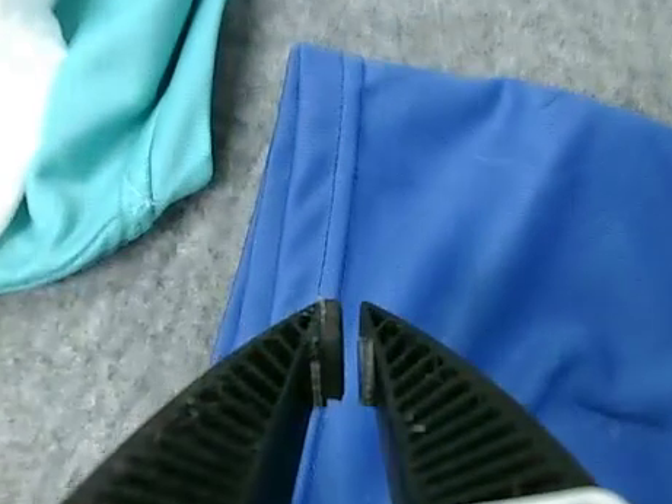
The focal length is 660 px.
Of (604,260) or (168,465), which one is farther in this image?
(604,260)

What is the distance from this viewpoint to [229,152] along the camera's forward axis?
0.196 m

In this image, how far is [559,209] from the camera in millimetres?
172

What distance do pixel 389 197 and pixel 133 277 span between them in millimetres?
77

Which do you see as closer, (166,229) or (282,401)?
(282,401)

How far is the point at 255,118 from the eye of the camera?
0.197 meters

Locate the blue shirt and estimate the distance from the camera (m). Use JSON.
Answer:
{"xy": [575, 280], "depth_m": 0.171}

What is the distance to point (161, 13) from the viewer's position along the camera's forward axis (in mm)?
181

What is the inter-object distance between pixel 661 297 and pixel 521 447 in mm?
103

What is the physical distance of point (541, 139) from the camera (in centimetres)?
17.5

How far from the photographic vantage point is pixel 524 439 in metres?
0.090

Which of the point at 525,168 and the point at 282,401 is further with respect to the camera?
the point at 525,168

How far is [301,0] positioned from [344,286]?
0.290 ft

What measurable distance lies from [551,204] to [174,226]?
0.106 metres

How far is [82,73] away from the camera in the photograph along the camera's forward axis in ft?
0.587

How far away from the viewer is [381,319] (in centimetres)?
12.4

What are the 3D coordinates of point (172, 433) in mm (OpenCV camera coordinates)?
(-22, 25, 95)

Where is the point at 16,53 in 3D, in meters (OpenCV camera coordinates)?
(-0.087, -0.054, 0.183)
